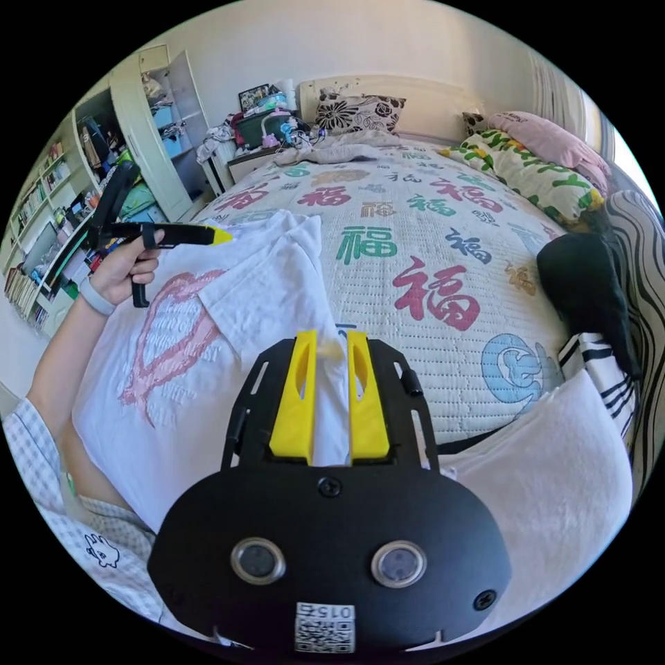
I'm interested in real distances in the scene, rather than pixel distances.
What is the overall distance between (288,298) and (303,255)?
8.7 centimetres

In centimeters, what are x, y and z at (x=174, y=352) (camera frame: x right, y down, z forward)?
(-23.1, 2.4, 23.0)

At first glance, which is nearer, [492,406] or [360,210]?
[492,406]

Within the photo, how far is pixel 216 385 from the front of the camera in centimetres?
19.9

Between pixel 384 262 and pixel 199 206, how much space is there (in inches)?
102.53

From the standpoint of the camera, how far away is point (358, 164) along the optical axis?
0.564 metres

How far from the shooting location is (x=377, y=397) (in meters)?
0.076

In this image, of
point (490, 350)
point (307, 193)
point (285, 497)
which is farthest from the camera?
point (307, 193)

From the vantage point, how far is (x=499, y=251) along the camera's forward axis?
25.0cm

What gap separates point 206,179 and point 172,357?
279.9 cm

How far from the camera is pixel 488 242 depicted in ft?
0.864

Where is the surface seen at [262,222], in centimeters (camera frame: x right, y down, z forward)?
(-15.3, -24.8, 36.8)

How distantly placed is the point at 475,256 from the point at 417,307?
0.161 metres

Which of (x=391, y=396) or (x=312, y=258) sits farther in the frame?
(x=312, y=258)

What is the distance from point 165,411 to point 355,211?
0.466 metres

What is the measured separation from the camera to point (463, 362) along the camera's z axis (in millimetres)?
175

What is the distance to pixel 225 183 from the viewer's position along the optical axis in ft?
4.257

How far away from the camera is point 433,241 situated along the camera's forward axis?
0.270 metres

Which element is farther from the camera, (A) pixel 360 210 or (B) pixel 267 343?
(A) pixel 360 210

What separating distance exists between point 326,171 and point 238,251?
0.502 m

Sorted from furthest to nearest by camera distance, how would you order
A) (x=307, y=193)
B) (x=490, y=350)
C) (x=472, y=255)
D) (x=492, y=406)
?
(x=307, y=193), (x=472, y=255), (x=490, y=350), (x=492, y=406)

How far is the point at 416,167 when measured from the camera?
0.515 meters

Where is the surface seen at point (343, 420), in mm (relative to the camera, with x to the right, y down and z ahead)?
(9, 77, 169)
